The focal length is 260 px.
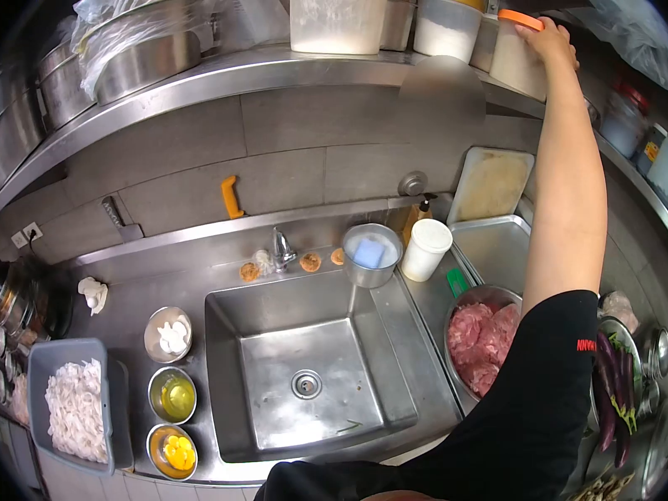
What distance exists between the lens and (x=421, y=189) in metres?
0.825

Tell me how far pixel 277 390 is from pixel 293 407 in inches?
3.68

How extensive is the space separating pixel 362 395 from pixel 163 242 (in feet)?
2.932

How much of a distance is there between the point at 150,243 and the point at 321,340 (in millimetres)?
769

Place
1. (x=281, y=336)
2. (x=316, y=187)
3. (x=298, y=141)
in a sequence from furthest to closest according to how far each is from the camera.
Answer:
(x=281, y=336) > (x=316, y=187) > (x=298, y=141)

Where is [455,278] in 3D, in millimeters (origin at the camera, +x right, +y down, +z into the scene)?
(386, 90, 750)

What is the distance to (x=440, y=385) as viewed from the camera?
571mm

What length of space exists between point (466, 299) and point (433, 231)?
21.5 cm

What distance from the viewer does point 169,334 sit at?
23.67 inches

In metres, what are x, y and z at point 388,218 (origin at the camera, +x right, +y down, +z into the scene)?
(0.183, -0.109, 0.840)

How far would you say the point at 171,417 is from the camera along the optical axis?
443 mm

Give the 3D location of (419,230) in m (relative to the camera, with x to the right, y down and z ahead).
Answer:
(0.238, -0.055, 0.683)

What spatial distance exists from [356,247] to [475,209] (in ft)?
1.865

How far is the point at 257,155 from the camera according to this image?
59.2 cm

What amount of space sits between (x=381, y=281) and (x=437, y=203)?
14.79 inches

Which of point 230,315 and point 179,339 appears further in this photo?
point 230,315

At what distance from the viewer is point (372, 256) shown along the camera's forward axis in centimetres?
74.2

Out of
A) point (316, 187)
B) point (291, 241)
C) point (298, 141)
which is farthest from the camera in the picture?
point (291, 241)

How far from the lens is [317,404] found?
85.0cm

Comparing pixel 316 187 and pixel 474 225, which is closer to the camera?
pixel 316 187

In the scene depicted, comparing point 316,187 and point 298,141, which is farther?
point 316,187

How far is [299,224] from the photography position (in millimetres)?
829

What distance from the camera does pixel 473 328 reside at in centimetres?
54.5
